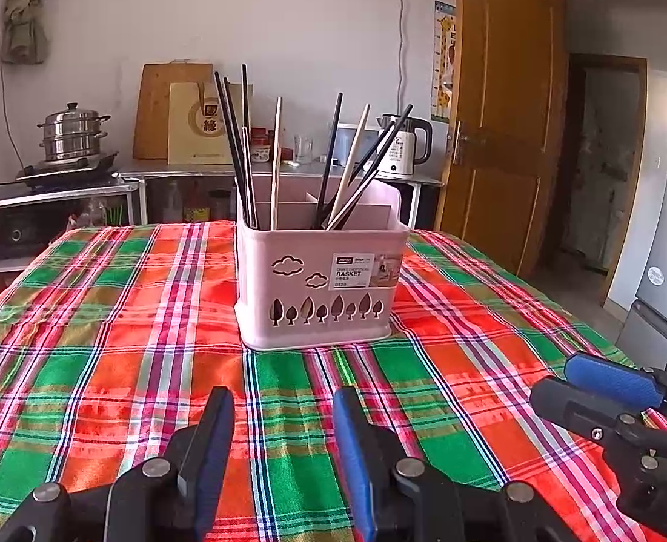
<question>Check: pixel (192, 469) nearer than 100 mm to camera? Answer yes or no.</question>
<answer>yes</answer>
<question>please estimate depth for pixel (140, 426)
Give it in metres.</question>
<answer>Pixel (140, 426) sits about 0.210 m away.</answer>
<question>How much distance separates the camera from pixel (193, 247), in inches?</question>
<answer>I'd estimate 20.7 in.</answer>
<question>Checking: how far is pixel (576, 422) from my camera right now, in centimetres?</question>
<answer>That's 12.1 cm.</answer>
